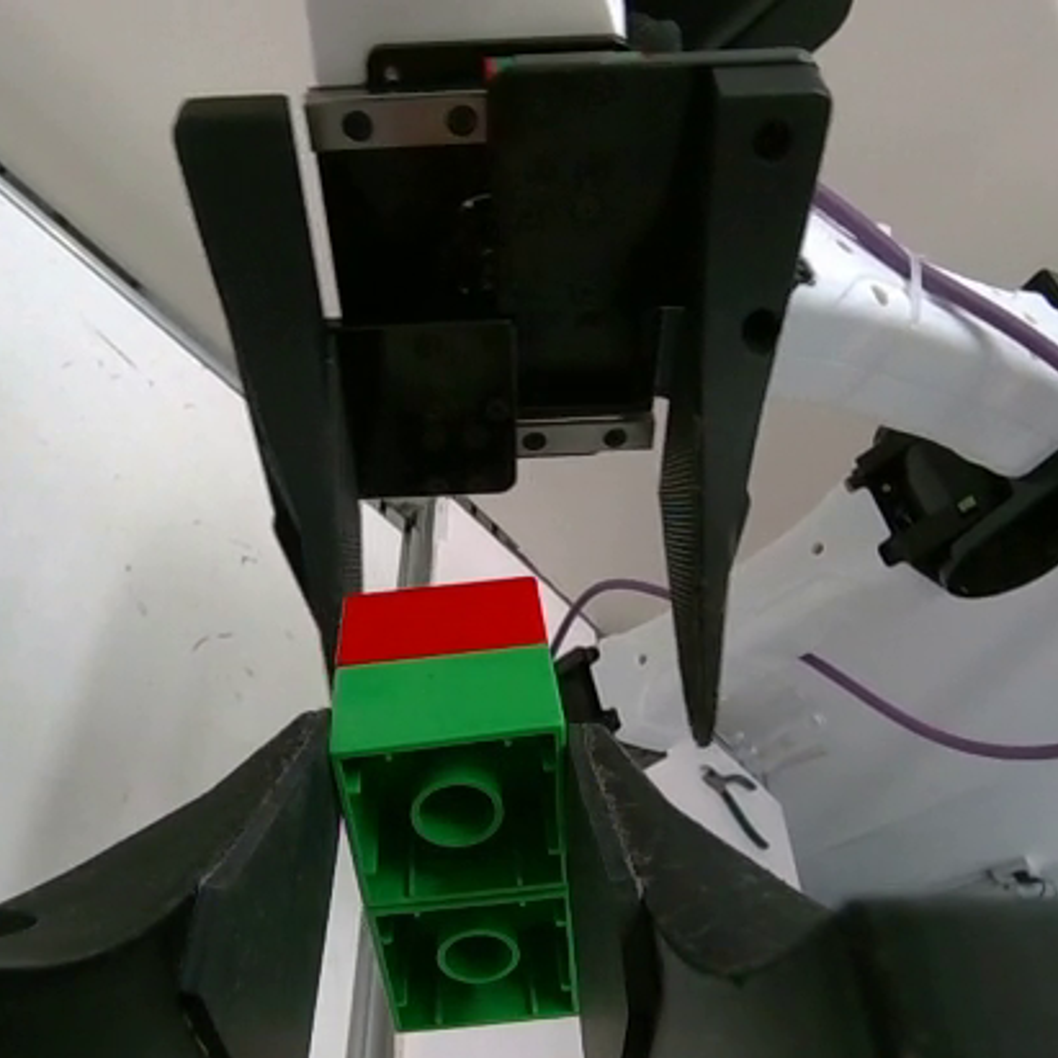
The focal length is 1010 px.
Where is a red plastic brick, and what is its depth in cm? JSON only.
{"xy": [446, 619], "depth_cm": 15.6}
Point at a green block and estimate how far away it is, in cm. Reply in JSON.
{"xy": [487, 964], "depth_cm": 15.9}
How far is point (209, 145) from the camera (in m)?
0.174
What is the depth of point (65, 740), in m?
0.471
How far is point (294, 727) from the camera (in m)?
0.139
